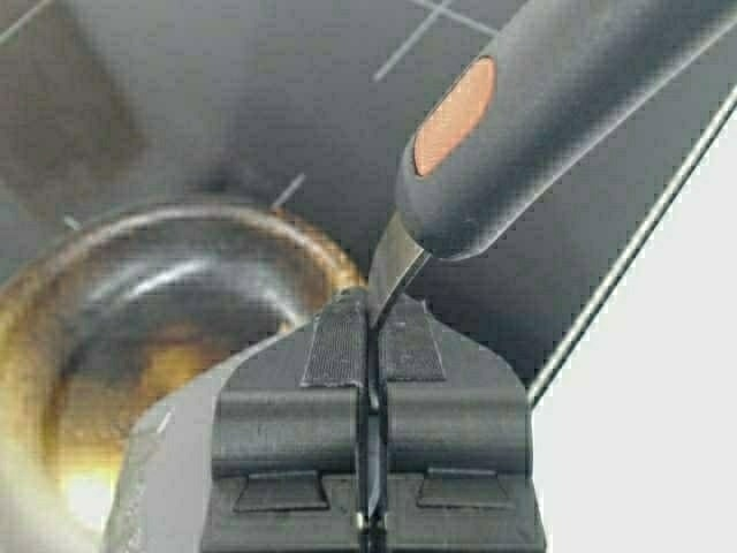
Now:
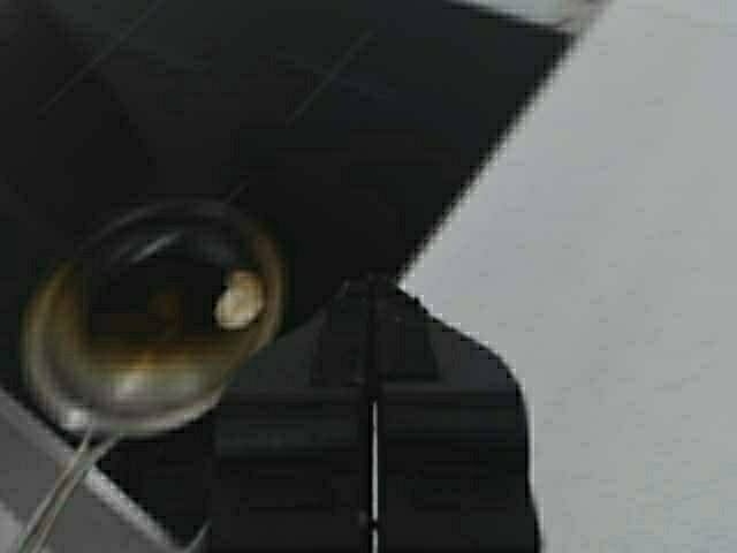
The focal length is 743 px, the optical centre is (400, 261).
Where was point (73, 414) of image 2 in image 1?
out of view
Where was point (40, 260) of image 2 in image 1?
out of view
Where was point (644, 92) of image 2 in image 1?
out of view
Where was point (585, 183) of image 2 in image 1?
out of view
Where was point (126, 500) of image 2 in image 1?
out of view
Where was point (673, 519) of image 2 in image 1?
out of view
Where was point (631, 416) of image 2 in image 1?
out of view
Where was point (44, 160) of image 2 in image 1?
out of view
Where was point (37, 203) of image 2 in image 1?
out of view
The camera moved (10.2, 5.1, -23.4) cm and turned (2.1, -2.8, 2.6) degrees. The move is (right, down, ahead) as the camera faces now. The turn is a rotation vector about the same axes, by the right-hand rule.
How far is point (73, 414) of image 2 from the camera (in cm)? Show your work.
Match in image 1: out of view, so can't triangulate
Depth ≈ 51.4 cm
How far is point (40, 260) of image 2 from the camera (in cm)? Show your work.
Match in image 1: out of view, so can't triangulate
Depth ≈ 61.1 cm
